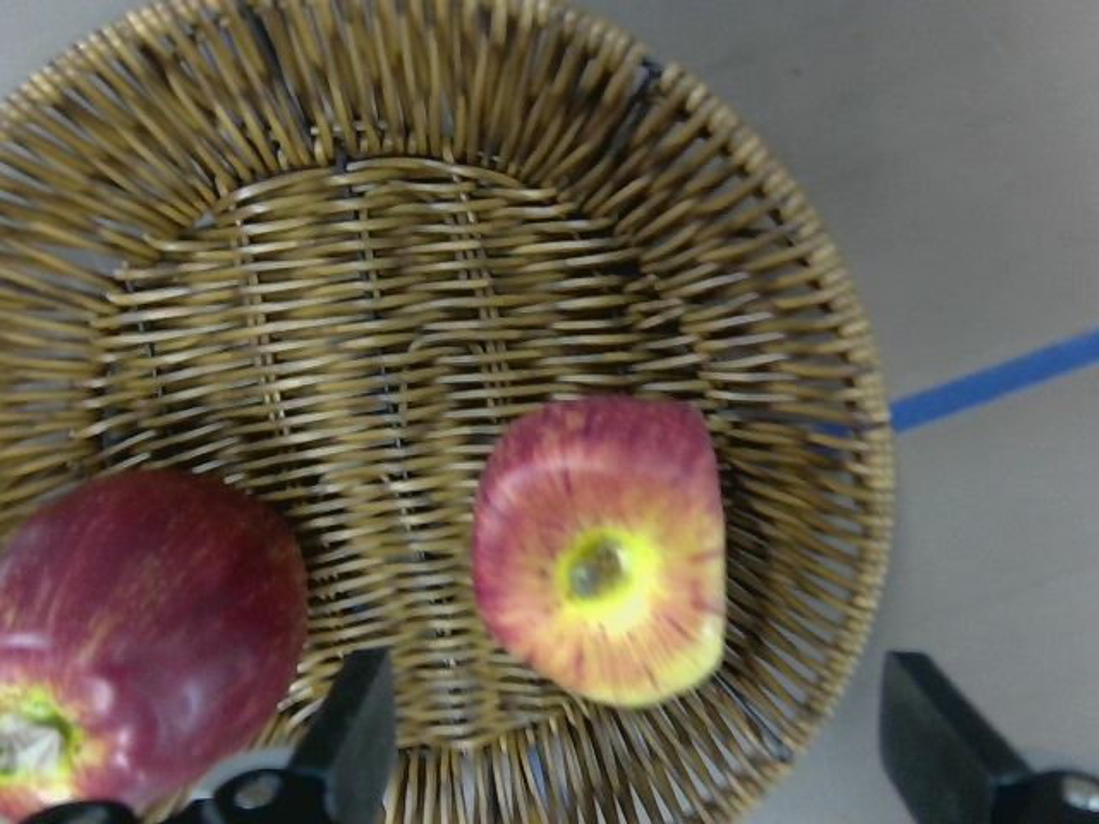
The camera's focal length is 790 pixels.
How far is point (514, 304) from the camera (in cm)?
22.5
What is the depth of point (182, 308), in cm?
22.2
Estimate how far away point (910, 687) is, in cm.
13.2
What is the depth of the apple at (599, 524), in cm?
18.2
